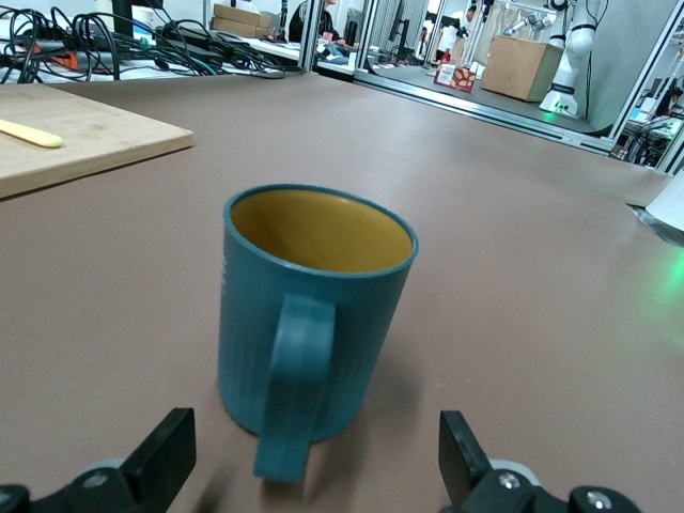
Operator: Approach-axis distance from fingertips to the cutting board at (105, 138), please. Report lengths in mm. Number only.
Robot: 278
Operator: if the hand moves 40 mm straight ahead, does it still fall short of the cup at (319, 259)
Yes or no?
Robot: yes
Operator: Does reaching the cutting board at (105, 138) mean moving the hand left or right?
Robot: left
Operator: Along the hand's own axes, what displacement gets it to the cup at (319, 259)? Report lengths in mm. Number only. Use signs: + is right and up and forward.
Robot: [-4, 58, 58]
